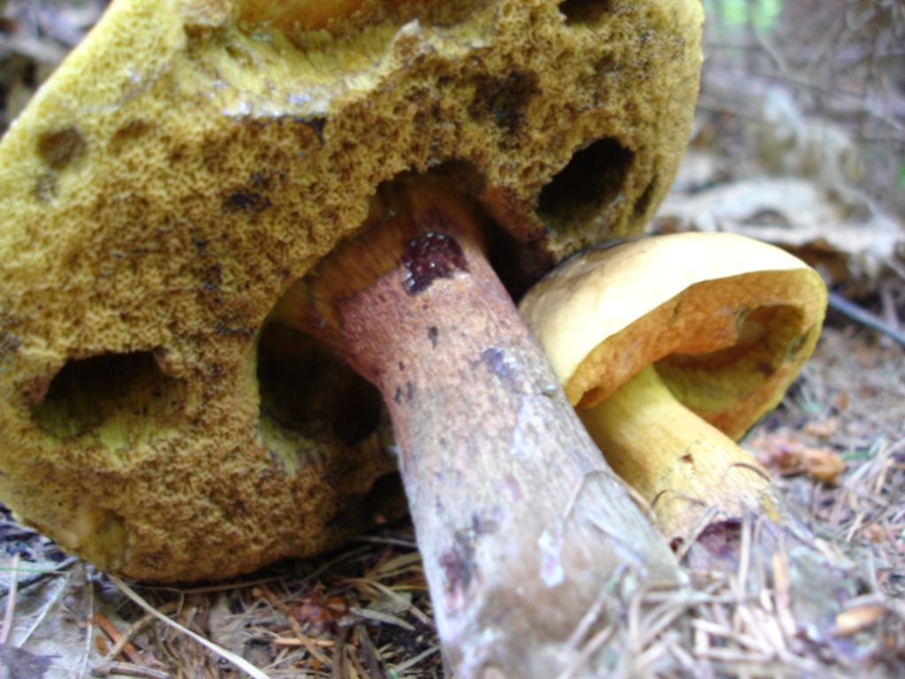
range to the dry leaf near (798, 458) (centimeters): 20.3
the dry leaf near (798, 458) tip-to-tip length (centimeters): 2.0
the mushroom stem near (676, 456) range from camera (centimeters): 15.1
